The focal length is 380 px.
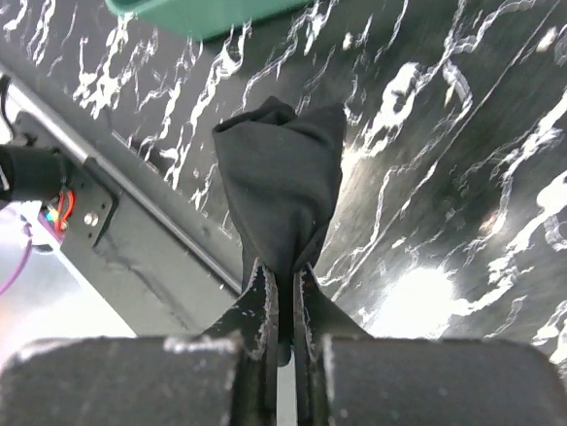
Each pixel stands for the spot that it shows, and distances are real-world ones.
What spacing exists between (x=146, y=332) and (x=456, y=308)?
1.010ft

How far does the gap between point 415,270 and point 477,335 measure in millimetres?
62

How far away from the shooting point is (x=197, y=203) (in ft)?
1.23

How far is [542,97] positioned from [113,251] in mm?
418

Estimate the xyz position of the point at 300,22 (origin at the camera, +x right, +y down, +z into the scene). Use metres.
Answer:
(0.014, -0.159, 0.318)

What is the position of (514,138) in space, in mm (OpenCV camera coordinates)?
(157, -50, 253)

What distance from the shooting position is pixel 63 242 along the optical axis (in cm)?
46.0

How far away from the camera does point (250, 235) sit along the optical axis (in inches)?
4.80

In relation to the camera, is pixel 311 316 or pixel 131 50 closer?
pixel 311 316

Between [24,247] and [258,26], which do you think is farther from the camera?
[24,247]

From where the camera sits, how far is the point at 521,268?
254 mm

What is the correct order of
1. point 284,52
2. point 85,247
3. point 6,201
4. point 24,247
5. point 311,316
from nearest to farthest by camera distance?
point 311,316, point 284,52, point 6,201, point 85,247, point 24,247

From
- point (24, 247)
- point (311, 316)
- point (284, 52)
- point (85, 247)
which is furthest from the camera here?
point (24, 247)

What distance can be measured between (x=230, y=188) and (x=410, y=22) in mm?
233

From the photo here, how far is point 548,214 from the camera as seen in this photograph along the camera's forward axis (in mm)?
246

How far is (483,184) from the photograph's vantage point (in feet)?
0.86

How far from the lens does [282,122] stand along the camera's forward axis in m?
0.14

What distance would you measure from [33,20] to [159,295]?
37.5 cm

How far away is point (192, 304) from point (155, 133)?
178 mm

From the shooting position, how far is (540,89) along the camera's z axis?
0.806 feet

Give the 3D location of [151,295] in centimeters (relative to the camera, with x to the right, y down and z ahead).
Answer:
(-13.8, 8.6, 39.8)

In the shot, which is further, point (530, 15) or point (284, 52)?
point (284, 52)

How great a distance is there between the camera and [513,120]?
0.25 meters
